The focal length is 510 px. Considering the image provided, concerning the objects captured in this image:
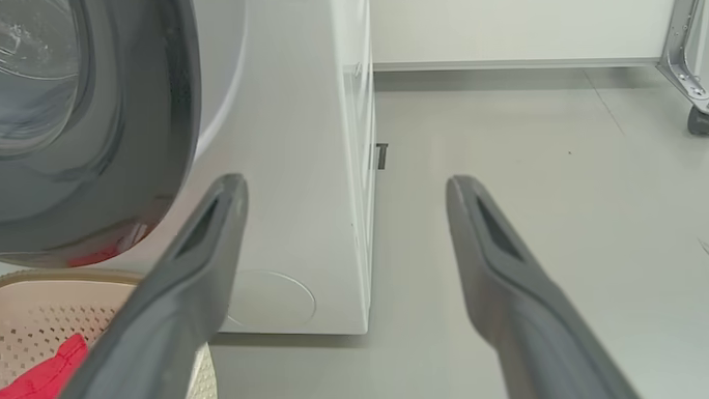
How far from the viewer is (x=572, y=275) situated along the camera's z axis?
688mm

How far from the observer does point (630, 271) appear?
0.690 m

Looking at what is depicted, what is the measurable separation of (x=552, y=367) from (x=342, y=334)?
1.894 ft

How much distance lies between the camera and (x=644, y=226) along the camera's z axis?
29.69 inches

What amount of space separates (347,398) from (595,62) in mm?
810

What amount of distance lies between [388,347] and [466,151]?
43.7cm

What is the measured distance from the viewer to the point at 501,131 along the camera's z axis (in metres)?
0.966

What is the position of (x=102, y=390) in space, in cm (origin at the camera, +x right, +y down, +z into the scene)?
(-3.1, 2.3, 6.1)

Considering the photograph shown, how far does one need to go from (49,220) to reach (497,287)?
0.441m

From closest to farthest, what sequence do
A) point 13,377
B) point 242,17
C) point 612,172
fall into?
point 242,17, point 13,377, point 612,172

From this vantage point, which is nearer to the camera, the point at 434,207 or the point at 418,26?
the point at 434,207

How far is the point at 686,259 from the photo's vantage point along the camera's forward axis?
70.0cm

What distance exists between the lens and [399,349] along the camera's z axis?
612 mm

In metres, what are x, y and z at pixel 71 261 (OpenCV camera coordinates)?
(-0.254, 0.055, 0.441)

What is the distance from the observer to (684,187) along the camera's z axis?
2.671ft

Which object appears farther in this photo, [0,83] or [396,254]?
[396,254]

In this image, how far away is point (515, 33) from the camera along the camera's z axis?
97.2cm

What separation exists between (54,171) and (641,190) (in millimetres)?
808

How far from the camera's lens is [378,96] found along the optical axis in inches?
43.31

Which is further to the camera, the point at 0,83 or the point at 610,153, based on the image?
the point at 610,153

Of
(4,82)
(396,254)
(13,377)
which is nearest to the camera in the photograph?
(4,82)

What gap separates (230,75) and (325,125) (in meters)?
0.088

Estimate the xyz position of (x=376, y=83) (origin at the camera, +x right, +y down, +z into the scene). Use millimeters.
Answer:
(48, -267, 1148)
